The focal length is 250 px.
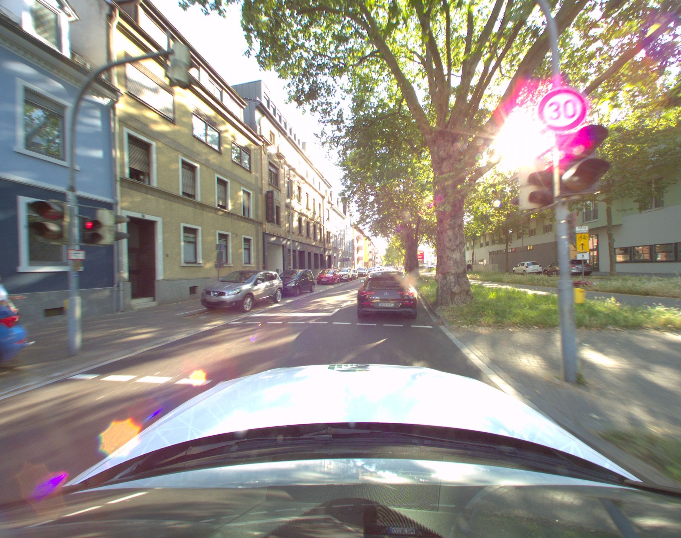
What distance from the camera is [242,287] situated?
9.65 m

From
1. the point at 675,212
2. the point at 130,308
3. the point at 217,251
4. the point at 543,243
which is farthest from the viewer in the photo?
the point at 543,243

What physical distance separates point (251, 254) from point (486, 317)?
1596 cm

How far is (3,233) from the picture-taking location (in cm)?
687

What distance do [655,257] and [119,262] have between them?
113 feet

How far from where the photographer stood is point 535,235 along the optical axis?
37379mm

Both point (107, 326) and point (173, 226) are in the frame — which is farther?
point (173, 226)

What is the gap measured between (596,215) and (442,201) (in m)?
27.7

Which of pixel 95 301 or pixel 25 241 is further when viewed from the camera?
pixel 95 301

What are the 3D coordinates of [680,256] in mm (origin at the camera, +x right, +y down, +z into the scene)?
(24159, -776, 18339)

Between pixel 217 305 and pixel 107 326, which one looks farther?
pixel 217 305

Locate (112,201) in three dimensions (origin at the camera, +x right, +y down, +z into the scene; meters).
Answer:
(-8.68, -2.43, 9.50)

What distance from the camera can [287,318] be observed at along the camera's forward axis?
819 cm

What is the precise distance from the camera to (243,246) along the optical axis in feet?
57.0

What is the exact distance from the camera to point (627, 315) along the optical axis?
6.02 metres

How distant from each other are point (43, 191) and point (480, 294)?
15484mm

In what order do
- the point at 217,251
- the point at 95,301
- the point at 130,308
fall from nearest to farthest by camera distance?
1. the point at 95,301
2. the point at 130,308
3. the point at 217,251

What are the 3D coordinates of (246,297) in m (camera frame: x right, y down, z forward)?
(-3.80, 1.14, 9.79)

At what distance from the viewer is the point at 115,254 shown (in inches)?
373

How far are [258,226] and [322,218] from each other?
17.5 m

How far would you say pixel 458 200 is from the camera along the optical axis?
8.08m

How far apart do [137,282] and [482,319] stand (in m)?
13.6

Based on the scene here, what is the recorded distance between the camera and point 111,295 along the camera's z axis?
937 centimetres
